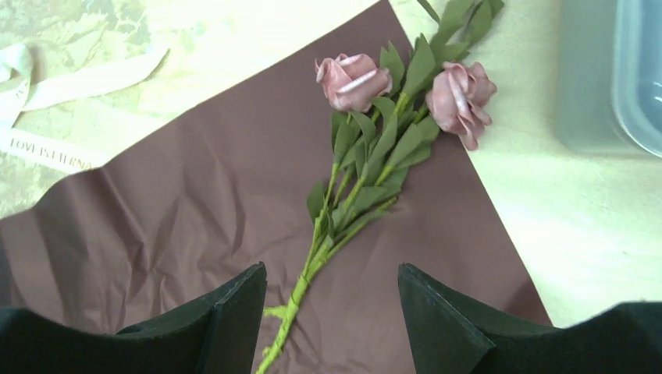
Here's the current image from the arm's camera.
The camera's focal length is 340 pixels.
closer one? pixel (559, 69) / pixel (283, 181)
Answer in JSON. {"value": "pixel (559, 69)"}
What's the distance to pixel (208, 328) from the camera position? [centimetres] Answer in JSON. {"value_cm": 8.0}
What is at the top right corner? A blue-grey plastic container.
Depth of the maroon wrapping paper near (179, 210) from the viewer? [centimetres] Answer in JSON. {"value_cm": 28.2}
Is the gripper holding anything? No, the gripper is open and doesn't appear to be holding anything.
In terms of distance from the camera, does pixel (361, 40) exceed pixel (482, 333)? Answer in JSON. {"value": true}
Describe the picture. Pink artificial-looking roses with green stems lie on a dark brownish sheet on a pale table, with white ribbon at the left, a blue-grey container at the right, and two dark gripper fingers at the bottom.
